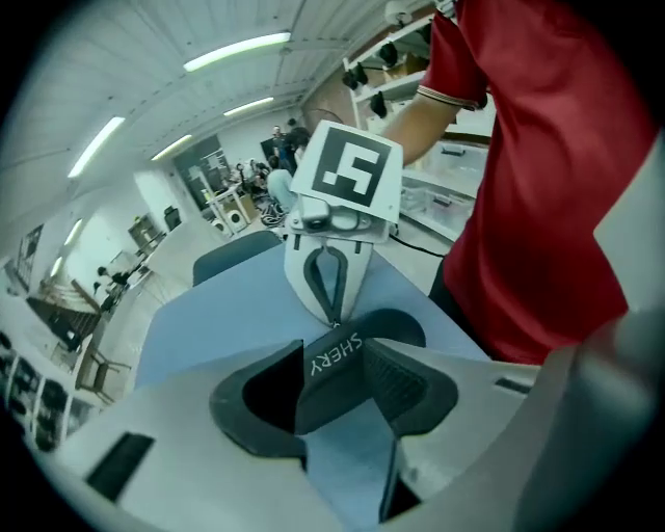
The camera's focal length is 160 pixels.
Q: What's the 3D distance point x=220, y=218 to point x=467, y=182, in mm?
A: 3768 mm.
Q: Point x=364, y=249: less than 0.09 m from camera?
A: No.
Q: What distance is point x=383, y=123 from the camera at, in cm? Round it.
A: 122 cm.
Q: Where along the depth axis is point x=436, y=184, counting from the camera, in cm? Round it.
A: 112 cm.
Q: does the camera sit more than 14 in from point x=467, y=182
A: Yes.
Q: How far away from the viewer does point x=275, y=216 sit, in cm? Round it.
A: 278 cm.
